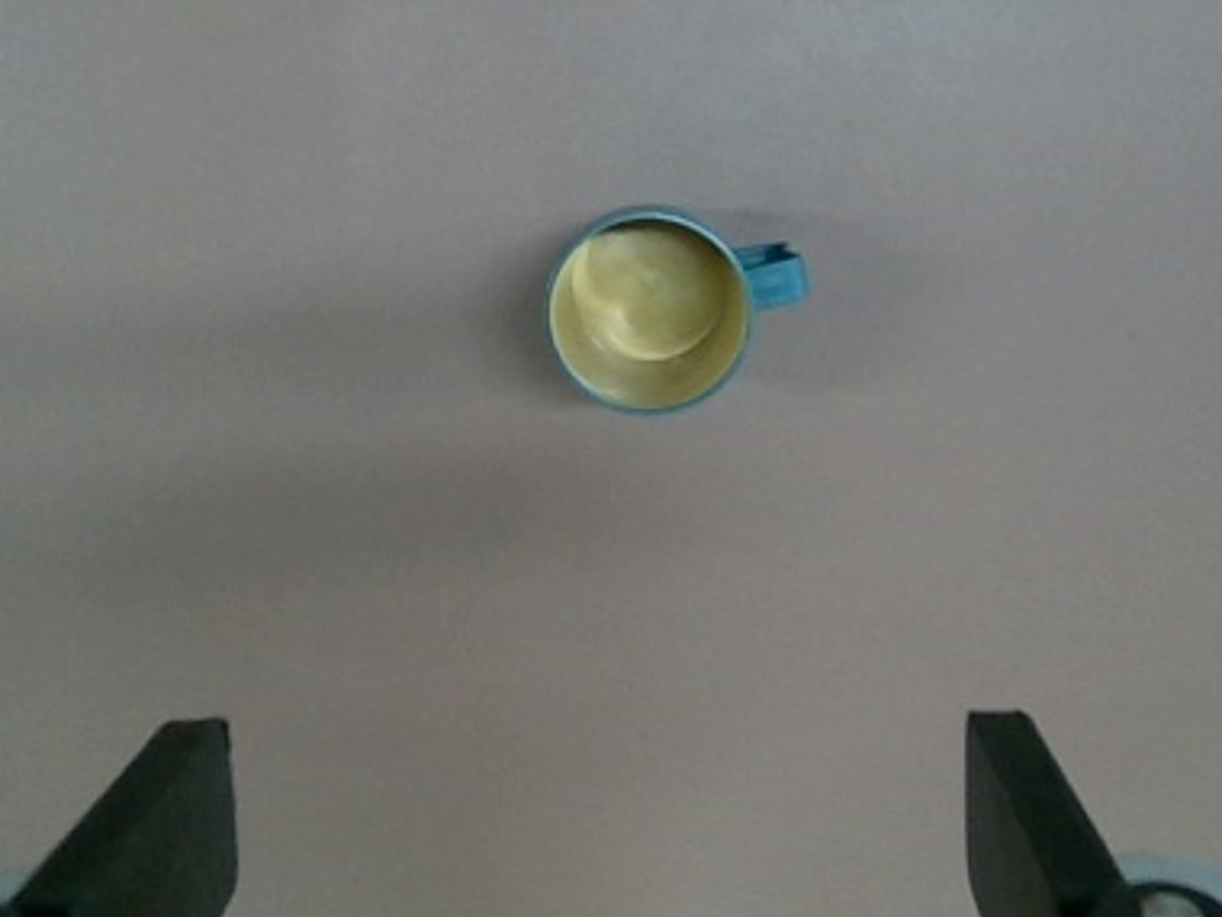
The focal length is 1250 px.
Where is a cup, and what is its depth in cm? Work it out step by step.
Position in the image: (657, 297)
Edge pixels: (579, 388), (719, 236)
Size in the image = sqrt((719 - 579)**2 + (388 - 236)**2) = 207 px
Actual size ~ 8.9 cm
Distance = focal length * actual size / size in the image = 1250 * 8.9 / 207 = 53.7 cm
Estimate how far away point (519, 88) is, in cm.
57.3
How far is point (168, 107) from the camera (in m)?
0.57
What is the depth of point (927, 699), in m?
0.61
